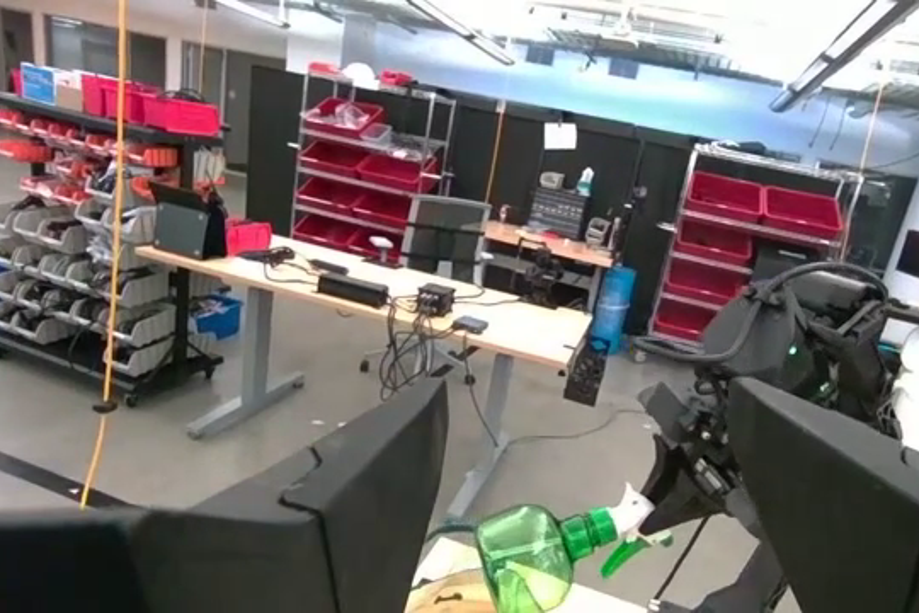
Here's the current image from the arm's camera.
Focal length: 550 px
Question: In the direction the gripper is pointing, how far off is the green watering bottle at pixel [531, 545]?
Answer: About 263mm, forward only.

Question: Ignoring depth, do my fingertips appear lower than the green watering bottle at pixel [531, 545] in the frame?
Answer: No.

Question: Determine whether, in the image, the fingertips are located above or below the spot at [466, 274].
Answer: In the image, the fingertips are below the spot at [466, 274].

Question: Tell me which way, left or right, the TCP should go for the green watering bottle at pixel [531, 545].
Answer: The green watering bottle at pixel [531, 545]? left.

